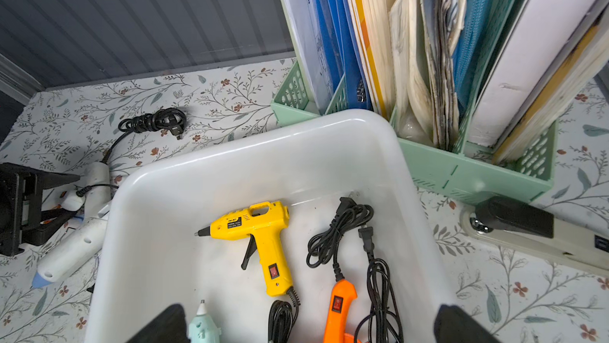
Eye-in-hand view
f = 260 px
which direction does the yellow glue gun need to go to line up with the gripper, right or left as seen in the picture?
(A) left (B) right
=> B
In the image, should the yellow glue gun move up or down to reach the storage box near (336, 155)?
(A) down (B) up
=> B
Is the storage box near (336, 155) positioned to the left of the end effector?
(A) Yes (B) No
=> B
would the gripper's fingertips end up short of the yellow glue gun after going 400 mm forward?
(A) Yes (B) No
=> B
